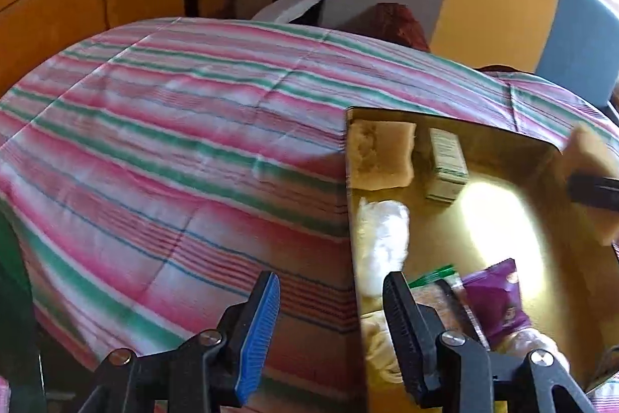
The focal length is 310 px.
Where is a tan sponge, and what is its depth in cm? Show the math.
Pixel: (382, 157)
Endpoints: (347, 154), (411, 157)
Span in the image = sqrt((411 - 347)^2 + (157 - 154)^2) = 64 px
True span ≈ 5.7 cm
Distance = focal length * true span / span in the image = 310 * 5.7 / 64 = 27.6 cm
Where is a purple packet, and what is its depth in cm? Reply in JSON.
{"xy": [492, 293], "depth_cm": 18.8}
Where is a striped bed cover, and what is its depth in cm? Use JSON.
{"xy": [161, 127], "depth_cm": 30.6}
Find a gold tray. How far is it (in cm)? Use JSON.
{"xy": [583, 248], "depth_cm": 25.2}
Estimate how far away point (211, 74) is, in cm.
38.4
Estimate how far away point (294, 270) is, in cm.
22.5
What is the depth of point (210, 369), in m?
0.07
